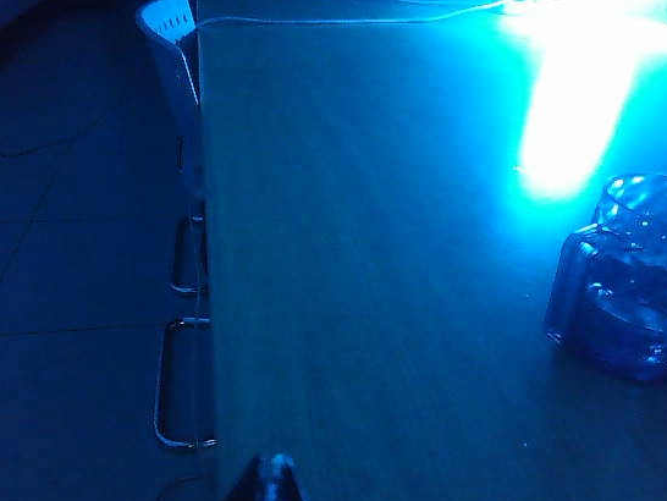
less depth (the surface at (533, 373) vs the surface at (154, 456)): The surface at (533, 373).
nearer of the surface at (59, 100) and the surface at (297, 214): The surface at (297, 214).
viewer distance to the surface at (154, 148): 281.0 cm.
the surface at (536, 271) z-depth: 40.9 cm.
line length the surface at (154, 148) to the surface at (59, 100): 95.7 cm.
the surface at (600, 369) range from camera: 31.9 cm.
